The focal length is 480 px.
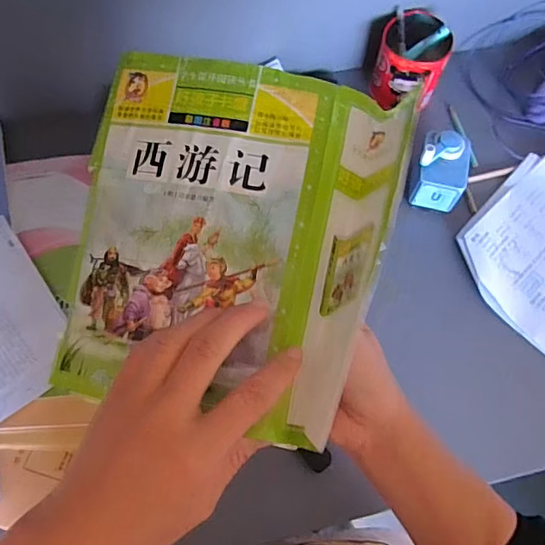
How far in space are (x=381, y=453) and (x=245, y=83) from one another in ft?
0.85

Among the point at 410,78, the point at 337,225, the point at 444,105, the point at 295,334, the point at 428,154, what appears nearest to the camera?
the point at 295,334

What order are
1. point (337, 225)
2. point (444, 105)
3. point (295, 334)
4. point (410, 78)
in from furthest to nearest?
1. point (444, 105)
2. point (410, 78)
3. point (337, 225)
4. point (295, 334)

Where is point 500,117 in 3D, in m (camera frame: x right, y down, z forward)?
(0.321, -0.218, 0.674)

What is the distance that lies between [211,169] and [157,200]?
42 millimetres

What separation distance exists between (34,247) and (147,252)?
0.32 m

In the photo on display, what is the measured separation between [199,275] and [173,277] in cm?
1.7

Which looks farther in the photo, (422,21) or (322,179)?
(422,21)

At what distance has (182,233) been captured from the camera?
311mm

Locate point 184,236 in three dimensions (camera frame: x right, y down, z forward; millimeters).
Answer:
(-57, -23, 309)

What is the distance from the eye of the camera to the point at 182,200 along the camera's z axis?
1.032ft

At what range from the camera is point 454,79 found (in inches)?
27.37

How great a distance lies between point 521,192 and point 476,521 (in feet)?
1.57

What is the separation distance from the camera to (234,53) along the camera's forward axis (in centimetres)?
73.6

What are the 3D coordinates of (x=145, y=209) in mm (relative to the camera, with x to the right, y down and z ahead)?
(-84, -41, 317)

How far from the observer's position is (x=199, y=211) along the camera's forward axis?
1.022ft

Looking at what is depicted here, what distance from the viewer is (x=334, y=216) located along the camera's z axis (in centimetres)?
31.2

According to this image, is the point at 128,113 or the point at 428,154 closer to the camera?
the point at 128,113

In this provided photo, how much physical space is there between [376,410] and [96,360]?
18.2cm

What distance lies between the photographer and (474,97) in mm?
686

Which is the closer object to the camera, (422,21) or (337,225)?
(337,225)

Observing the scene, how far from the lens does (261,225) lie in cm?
30.7

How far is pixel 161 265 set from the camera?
0.31 m
